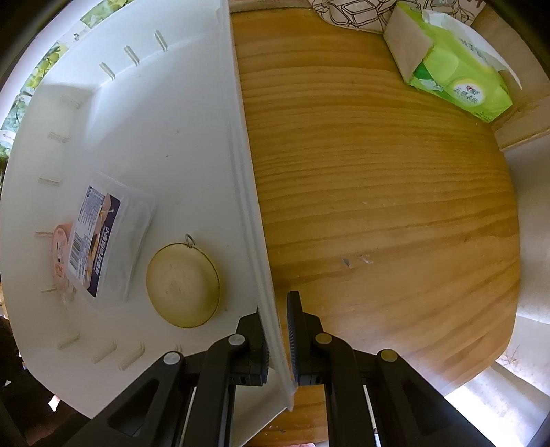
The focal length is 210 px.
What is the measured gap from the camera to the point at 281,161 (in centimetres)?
14.6

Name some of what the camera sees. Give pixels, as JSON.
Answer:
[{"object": "clear box", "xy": [106, 237]}, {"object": "green tissue pack", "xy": [457, 65]}, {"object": "wooden table", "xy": [378, 206]}, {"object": "tin", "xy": [183, 285]}]

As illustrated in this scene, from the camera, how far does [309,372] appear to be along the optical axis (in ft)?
0.217
